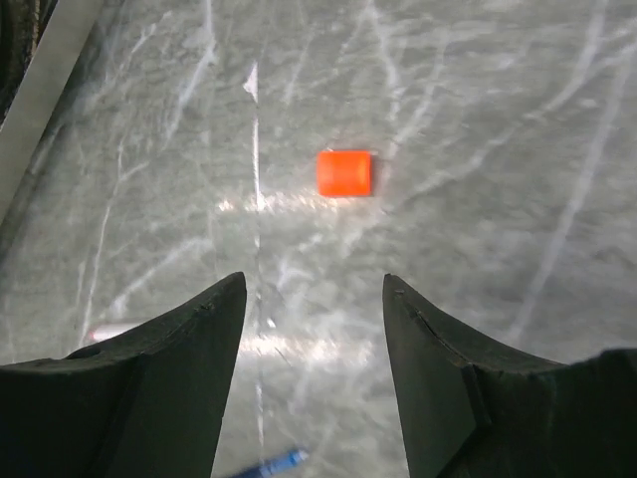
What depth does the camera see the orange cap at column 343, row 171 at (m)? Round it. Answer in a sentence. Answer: The camera is 0.23 meters from the orange cap at column 343, row 171.
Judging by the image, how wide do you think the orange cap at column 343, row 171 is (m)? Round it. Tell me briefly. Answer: Somewhere near 0.03 meters.
